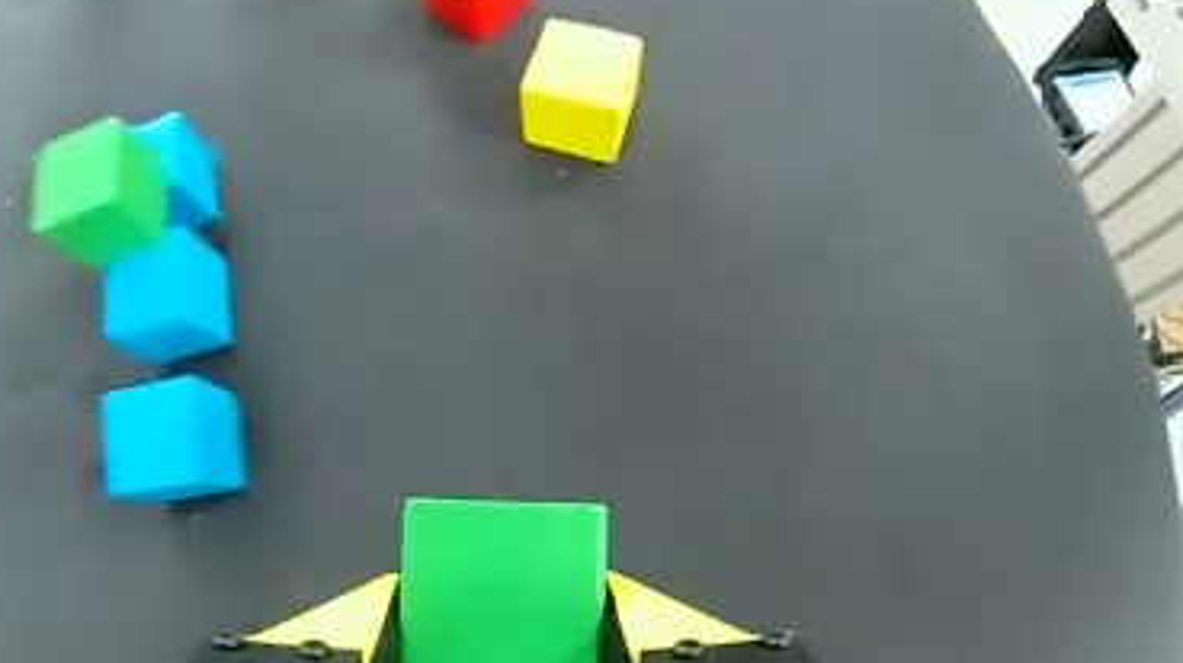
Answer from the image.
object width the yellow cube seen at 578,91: 3 cm
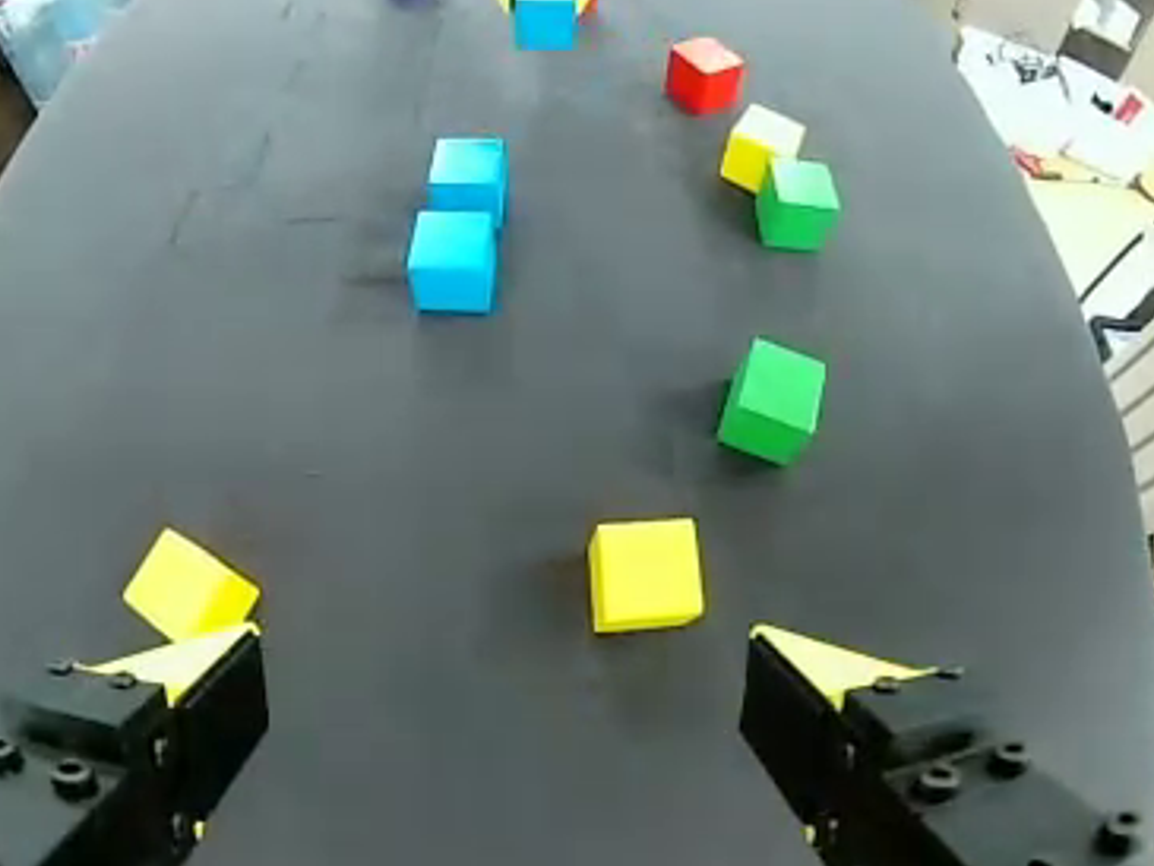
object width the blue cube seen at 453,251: 3 cm
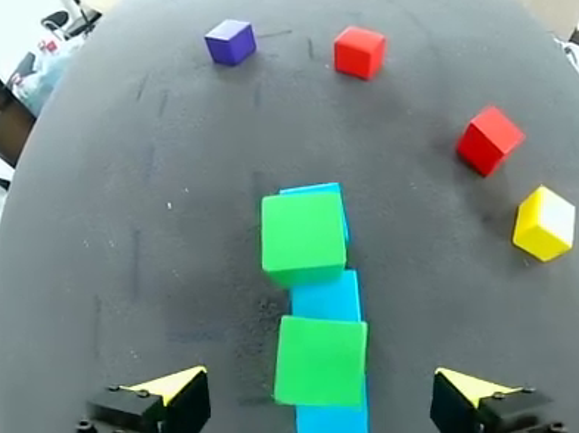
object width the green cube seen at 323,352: 3 cm
